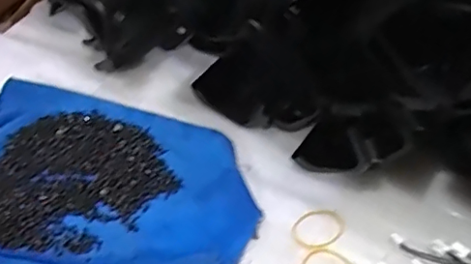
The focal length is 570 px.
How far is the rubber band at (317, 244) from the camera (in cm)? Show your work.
Edges: (291, 229), (344, 229)
Physical size ≈ 3.4 cm
Apparent size = 344 - 291 = 53 px
Depth = focal length * physical size / apparent size = 570 * 3.4 / 53 = 36.6 cm
